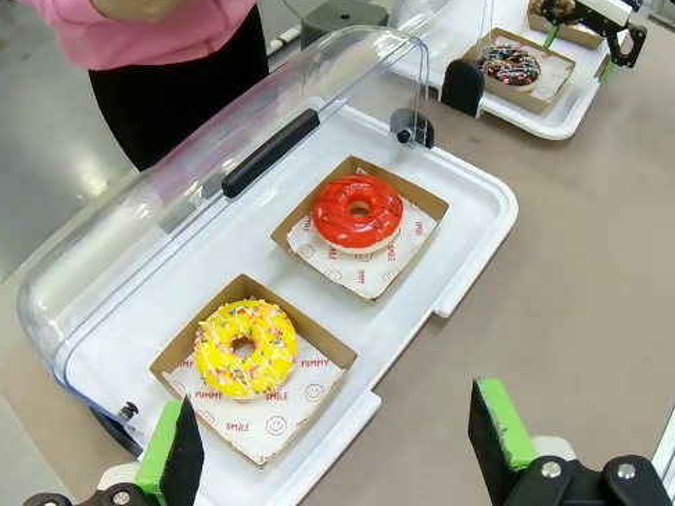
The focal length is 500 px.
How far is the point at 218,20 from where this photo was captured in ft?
2.158

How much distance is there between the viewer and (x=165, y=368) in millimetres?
438

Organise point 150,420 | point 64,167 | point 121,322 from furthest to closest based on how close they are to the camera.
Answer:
point 64,167 > point 121,322 > point 150,420

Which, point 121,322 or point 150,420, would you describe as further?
point 121,322

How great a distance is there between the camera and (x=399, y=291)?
49.3cm

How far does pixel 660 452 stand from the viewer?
520mm

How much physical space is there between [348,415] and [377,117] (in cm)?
30.8

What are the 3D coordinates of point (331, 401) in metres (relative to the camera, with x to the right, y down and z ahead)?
(-0.004, 0.130, 0.428)

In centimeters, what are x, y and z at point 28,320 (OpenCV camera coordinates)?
(-21.0, 4.7, 29.6)

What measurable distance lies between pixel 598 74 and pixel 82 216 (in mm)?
1693

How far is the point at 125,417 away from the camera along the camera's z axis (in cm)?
38.3

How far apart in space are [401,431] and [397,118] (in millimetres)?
329

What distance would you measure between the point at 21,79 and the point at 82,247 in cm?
257.5

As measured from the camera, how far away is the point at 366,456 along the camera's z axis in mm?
411

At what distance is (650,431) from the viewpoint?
0.403 metres

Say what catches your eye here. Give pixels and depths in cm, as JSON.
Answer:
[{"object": "yellow donut", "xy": [247, 348], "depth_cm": 44.2}, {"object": "worktop", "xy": [598, 268], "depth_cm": 50.5}]

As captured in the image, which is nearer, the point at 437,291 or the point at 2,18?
the point at 437,291

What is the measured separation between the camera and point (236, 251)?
1.726 ft
